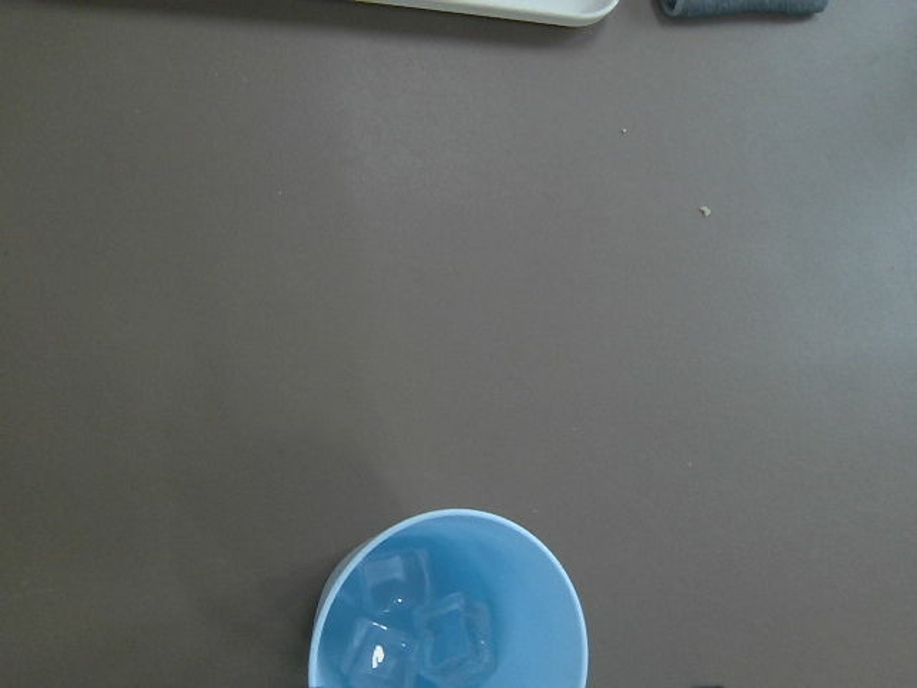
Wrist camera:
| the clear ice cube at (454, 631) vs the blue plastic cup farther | The clear ice cube |
